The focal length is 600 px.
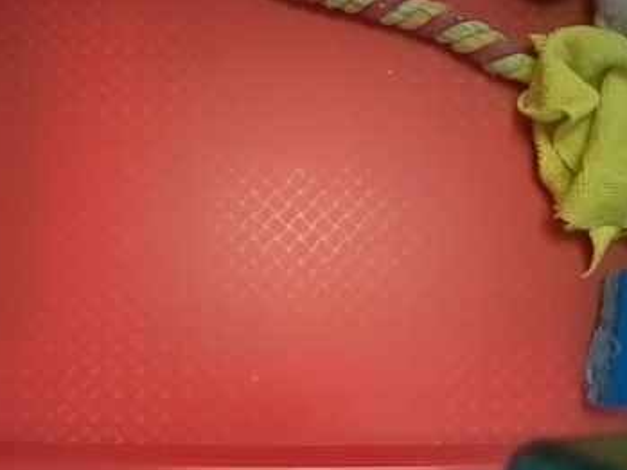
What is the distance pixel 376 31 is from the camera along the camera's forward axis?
1.056 feet

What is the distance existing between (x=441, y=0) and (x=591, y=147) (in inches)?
4.39

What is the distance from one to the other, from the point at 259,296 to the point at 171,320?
0.04m

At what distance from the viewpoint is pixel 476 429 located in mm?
282

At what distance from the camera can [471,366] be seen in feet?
0.95

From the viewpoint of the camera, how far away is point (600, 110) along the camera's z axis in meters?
0.29

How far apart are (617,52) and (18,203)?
0.30m

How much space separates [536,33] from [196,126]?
18.5 centimetres

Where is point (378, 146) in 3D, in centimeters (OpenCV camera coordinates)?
(3.3, -4.5, 30.9)

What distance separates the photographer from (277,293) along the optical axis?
0.955 feet

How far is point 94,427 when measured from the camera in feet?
0.89

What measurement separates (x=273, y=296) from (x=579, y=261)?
155 millimetres

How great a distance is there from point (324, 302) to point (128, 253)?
0.10 meters

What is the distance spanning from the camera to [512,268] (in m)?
0.30

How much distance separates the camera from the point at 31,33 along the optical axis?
0.31 metres

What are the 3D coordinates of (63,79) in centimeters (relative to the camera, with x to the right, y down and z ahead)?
(-12.8, -8.0, 30.8)

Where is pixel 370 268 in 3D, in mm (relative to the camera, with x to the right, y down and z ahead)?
(28, 16, 296)

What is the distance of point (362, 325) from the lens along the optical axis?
290 mm
